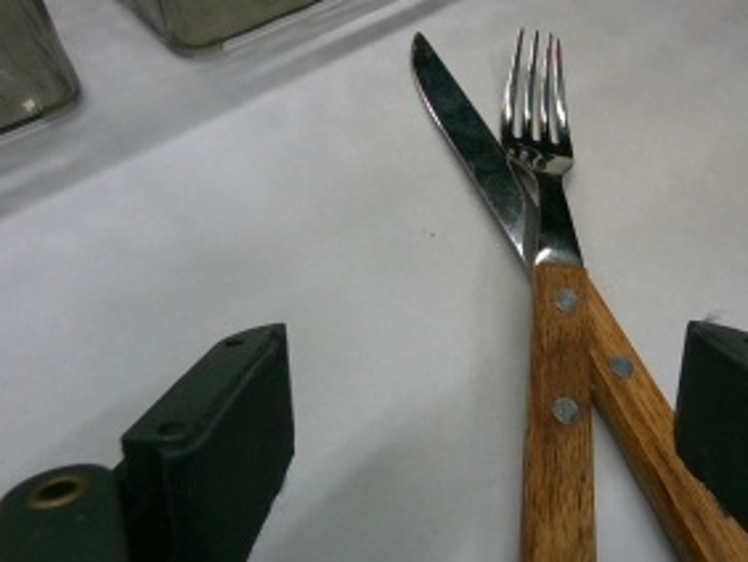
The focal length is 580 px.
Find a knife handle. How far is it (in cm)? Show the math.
Pixel: (558, 534)
Edges: (526, 449), (590, 449)
Apparent span = 590 - 526 = 64 px
Actual span ≈ 1.4 cm
Depth = focal length · actual span / apparent span = 580 · 1.4 / 64 = 12.7 cm
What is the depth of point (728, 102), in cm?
22.1
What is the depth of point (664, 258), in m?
0.18
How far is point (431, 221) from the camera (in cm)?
17.0
